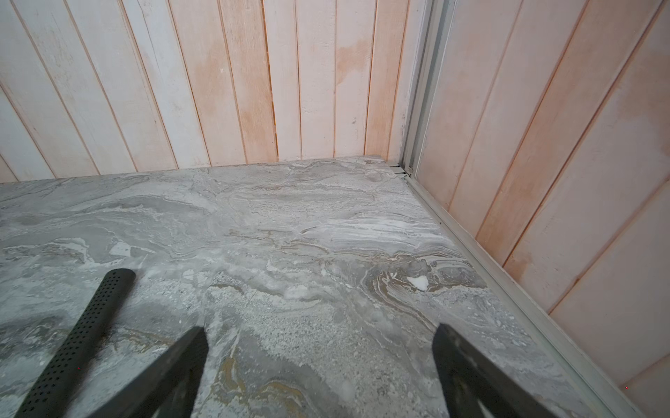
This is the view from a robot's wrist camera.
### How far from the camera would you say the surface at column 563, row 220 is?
23 cm

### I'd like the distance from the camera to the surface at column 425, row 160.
45 cm

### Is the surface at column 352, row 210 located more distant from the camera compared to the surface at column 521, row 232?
yes

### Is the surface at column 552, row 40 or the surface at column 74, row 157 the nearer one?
the surface at column 552, row 40

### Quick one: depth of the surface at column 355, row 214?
36 cm

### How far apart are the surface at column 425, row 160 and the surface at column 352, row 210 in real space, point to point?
19 cm

